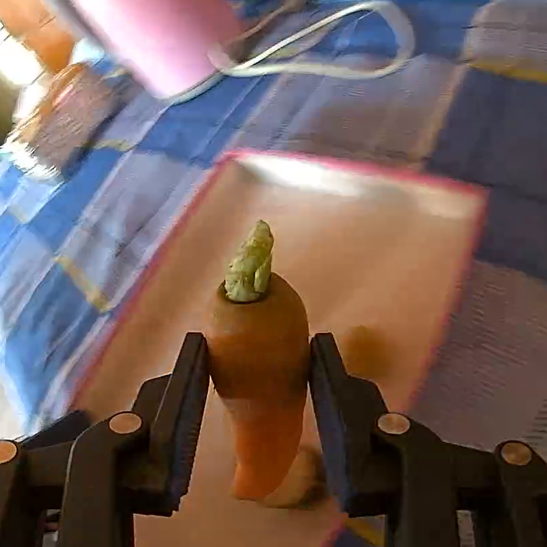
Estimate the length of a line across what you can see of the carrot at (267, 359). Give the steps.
True size ≈ 2.7 cm
Edge pixels: (210, 365), (309, 355)
Size in pixels = √((309 − 210)² + (365 − 355)²) = 100 px
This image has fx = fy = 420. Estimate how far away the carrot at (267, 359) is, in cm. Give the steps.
Distance = focal length × true size / size in pixels = 420 × 2.7 / 100 = 11.3 cm
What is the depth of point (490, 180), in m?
0.226
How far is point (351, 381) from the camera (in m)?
0.092
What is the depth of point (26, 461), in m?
0.066
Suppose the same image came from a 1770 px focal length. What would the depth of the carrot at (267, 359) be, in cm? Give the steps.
Distance = focal length × true size / size in pixels = 1770 × 2.7 / 100 = 47.8 cm
